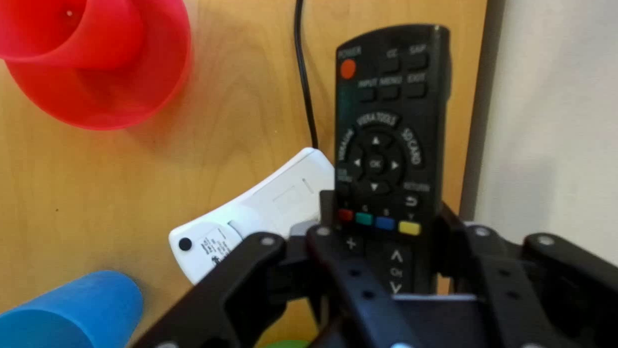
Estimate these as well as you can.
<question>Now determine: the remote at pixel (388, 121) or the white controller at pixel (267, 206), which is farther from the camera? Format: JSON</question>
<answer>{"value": "white controller"}</answer>
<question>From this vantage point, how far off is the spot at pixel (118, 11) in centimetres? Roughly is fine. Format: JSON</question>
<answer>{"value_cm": 22}</answer>
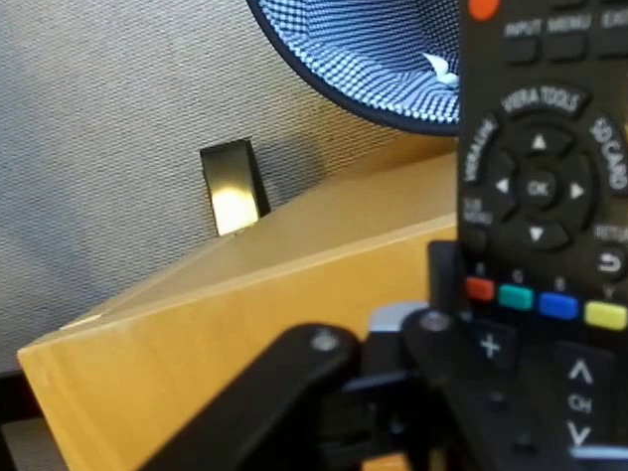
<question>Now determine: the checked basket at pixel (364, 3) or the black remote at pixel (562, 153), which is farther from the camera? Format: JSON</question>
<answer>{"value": "checked basket"}</answer>
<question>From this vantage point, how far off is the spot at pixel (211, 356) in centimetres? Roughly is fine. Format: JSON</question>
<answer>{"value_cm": 34}</answer>
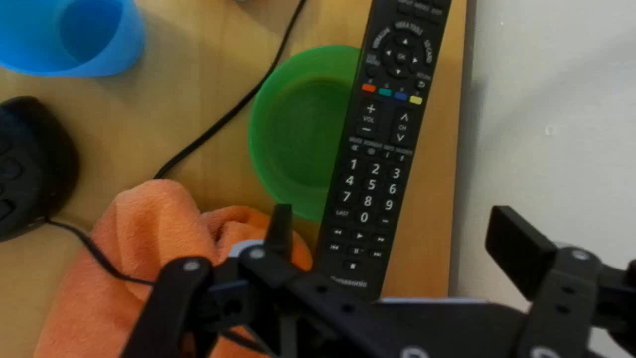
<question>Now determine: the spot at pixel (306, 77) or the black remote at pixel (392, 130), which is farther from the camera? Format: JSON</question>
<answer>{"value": "spot at pixel (306, 77)"}</answer>
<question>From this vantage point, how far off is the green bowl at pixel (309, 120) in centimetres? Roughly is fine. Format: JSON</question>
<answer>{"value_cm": 29}</answer>
